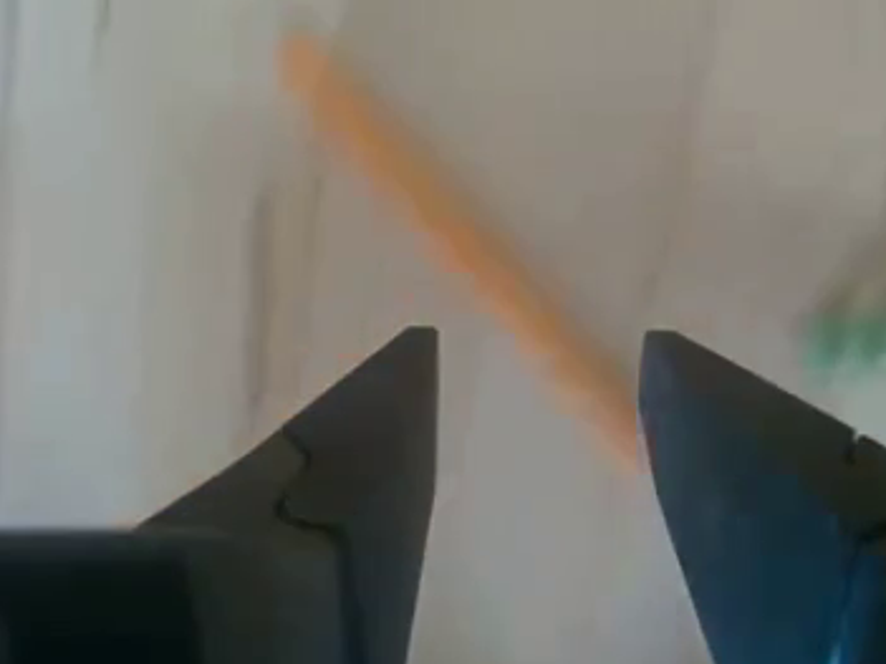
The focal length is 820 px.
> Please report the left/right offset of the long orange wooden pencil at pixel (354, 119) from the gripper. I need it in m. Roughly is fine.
0.04 m to the left.
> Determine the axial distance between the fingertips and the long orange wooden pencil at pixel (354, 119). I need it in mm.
110 mm.
